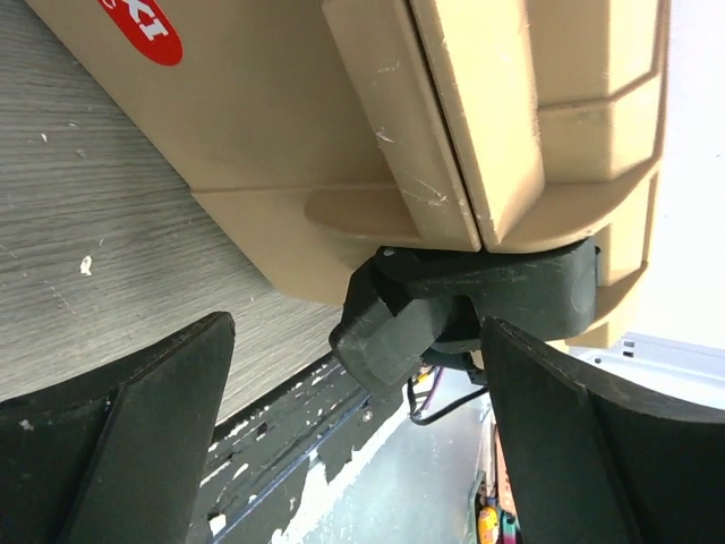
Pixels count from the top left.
The spot at pixel x=536, y=304 or the spot at pixel x=164, y=278: which one is farther away from the camera? Answer: The spot at pixel x=164, y=278
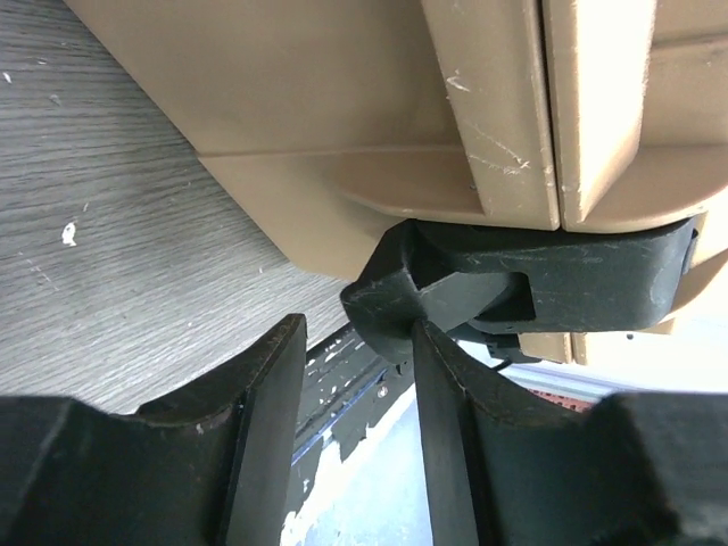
The spot at pixel x=659, y=276 or the spot at pixel x=248, y=289: which one is farther away from the camera? Answer: The spot at pixel x=248, y=289
